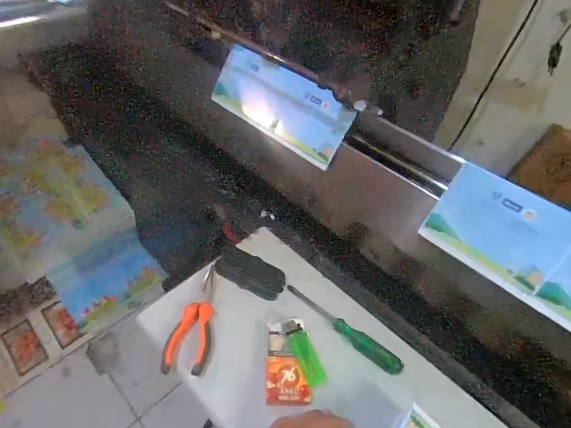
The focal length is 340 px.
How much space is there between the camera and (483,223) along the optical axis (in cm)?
45.4

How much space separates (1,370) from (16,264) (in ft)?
1.08

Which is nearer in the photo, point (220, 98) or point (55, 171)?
point (220, 98)

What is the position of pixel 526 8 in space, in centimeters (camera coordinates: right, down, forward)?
(53.0, -45.2, 74.6)

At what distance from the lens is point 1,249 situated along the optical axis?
112.6 centimetres

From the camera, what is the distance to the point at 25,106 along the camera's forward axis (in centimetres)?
114.6

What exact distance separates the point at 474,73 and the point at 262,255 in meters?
0.76

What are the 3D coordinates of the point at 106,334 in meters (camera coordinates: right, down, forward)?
(-0.595, 0.400, 1.130)

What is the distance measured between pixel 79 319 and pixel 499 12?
148.8cm

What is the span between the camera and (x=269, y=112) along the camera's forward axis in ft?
2.16

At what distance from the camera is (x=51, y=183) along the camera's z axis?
1.13 m

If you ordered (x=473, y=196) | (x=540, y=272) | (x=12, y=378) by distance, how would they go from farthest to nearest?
(x=12, y=378), (x=473, y=196), (x=540, y=272)

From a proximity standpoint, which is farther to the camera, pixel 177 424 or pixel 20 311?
pixel 20 311

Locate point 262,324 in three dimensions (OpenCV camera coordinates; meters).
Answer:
(-0.032, 0.156, 0.480)

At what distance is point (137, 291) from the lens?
1.27 m

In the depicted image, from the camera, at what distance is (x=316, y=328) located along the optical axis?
482 millimetres

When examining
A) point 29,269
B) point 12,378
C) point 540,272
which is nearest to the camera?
point 540,272

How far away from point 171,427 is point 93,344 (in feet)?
1.32

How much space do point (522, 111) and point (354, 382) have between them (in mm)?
766

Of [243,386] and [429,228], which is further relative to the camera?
[429,228]

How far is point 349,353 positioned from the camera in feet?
1.54

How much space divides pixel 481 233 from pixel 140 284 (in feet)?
3.85

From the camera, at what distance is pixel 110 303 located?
1.21m
